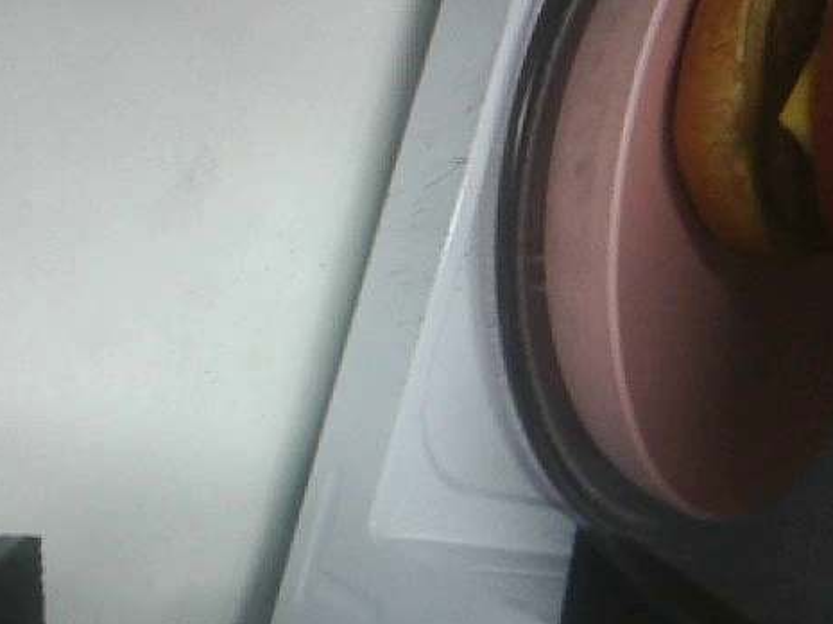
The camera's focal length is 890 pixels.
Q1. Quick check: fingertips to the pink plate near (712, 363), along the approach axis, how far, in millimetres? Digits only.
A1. 176

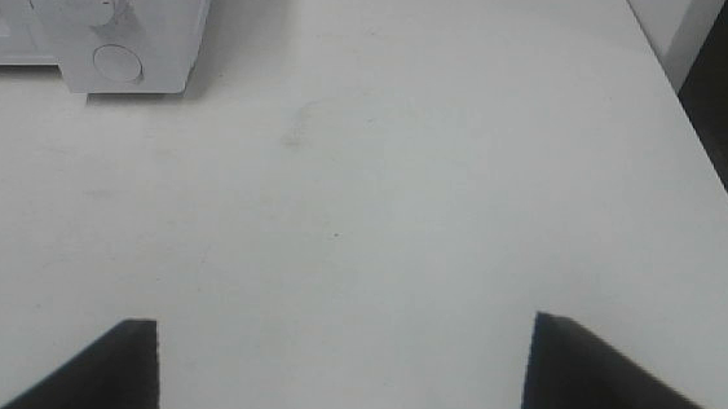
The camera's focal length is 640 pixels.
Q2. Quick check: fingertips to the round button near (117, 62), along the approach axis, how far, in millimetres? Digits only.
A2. 398

